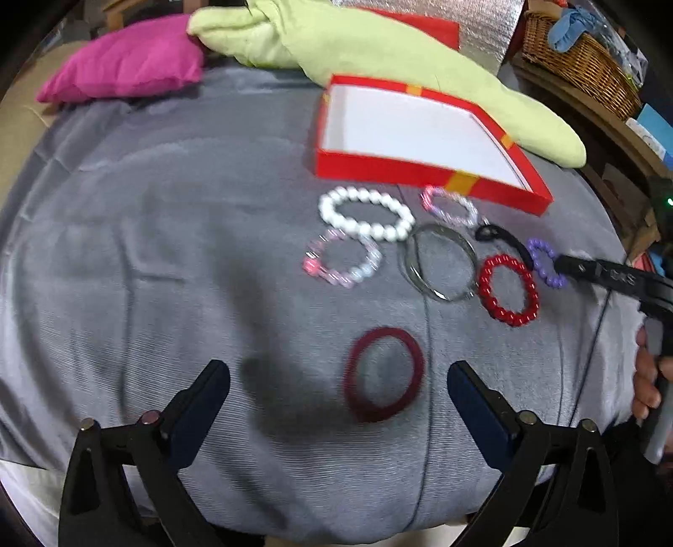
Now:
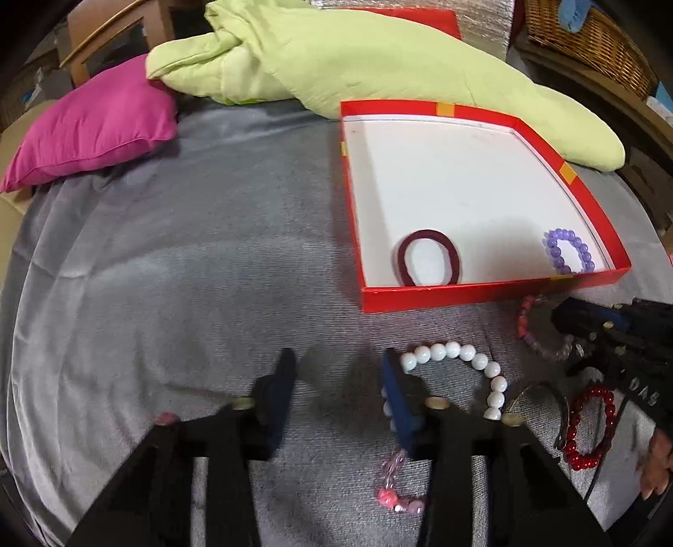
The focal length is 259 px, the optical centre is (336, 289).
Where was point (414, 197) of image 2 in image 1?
[369, 131]
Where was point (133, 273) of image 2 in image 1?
[156, 153]
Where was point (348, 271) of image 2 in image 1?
[312, 156]
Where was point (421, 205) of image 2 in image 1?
[372, 135]
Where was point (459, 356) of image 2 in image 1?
[379, 202]
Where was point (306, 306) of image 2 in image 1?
[281, 167]
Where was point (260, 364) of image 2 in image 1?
[243, 189]
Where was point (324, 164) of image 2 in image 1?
[311, 109]
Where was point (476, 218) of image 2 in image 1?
[411, 147]
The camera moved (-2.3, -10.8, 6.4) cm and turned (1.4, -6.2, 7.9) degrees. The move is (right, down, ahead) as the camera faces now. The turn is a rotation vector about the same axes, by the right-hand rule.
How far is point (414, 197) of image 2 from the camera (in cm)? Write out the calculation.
In image 1: (369, 131)
Lens distortion: too large to triangulate
Depth ≈ 19.7 cm
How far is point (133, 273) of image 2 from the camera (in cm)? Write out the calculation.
In image 1: (156, 153)
Lens distortion: too large to triangulate
Depth ≈ 17.5 cm
